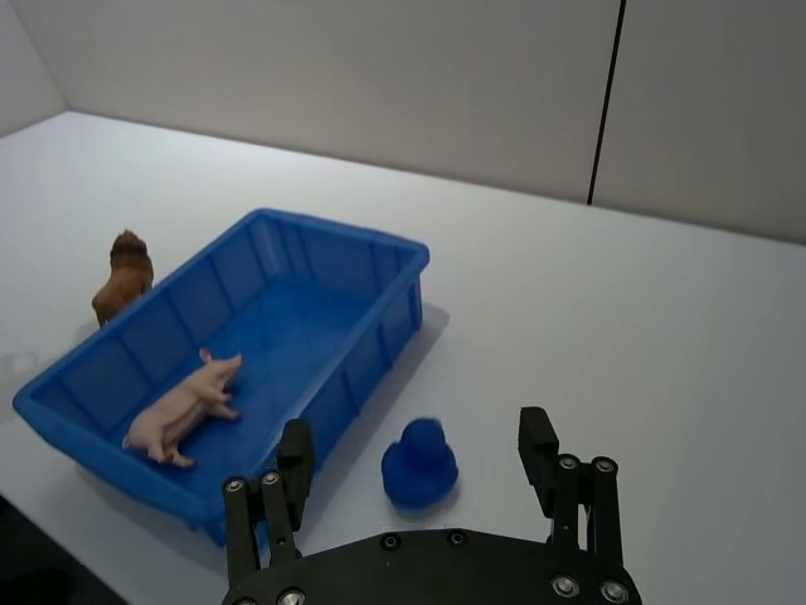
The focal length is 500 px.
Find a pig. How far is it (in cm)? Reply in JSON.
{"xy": [158, 429], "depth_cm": 32.4}
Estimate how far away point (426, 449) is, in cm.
28.9
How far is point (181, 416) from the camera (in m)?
0.338
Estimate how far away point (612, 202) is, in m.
0.532
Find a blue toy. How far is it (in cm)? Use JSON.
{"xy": [418, 465], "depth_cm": 29.3}
